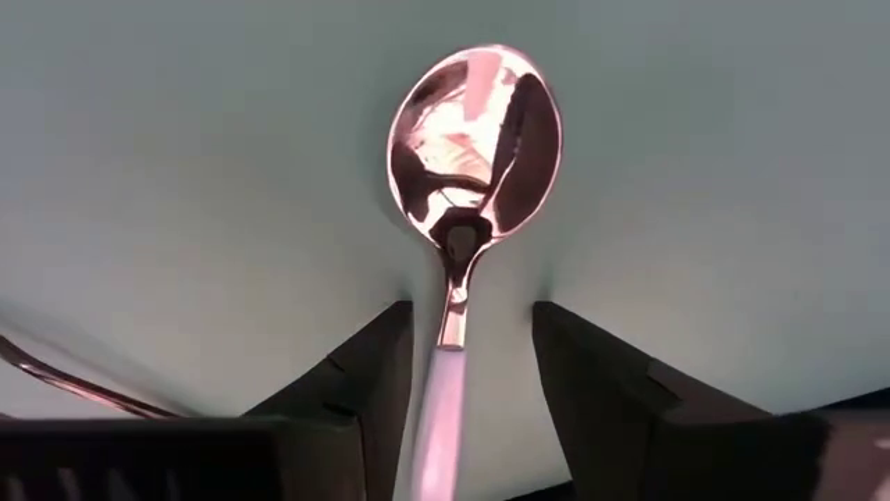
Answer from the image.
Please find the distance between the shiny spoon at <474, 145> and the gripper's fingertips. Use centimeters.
4.5
